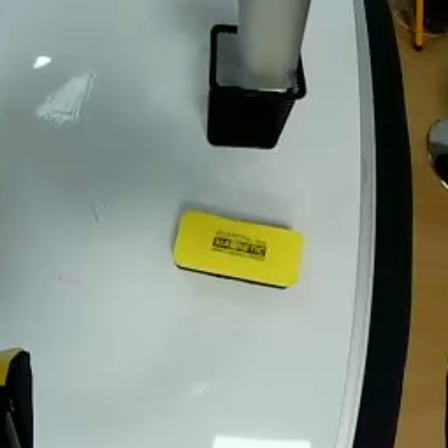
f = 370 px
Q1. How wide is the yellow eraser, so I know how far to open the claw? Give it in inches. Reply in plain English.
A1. Something like 2.0 inches.

